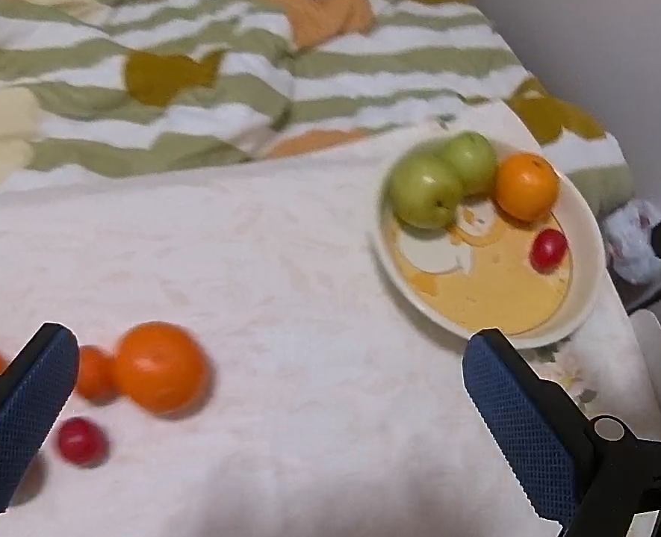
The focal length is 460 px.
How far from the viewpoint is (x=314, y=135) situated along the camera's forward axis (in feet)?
2.058

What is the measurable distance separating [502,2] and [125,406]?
1232 millimetres

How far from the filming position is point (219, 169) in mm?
390

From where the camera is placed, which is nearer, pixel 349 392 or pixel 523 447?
pixel 523 447

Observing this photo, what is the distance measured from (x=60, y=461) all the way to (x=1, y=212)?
0.742 feet

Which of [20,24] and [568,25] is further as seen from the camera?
[568,25]

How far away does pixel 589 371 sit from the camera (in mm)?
312

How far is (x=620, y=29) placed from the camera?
686 millimetres

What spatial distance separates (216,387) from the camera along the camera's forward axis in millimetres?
285

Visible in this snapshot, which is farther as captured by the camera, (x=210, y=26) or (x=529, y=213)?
(x=210, y=26)

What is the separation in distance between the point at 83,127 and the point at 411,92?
1.768ft

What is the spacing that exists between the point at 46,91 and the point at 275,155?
1.342ft

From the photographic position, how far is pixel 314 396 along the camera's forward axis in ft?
0.952

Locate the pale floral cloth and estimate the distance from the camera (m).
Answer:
[277,488], 0.257 m

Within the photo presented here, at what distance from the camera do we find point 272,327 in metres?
0.311

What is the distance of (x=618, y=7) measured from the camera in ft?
2.194

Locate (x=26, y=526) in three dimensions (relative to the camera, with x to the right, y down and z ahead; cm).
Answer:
(-18.3, 17.7, 21.3)

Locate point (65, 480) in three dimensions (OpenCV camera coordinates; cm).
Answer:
(-16.1, 14.3, 23.6)
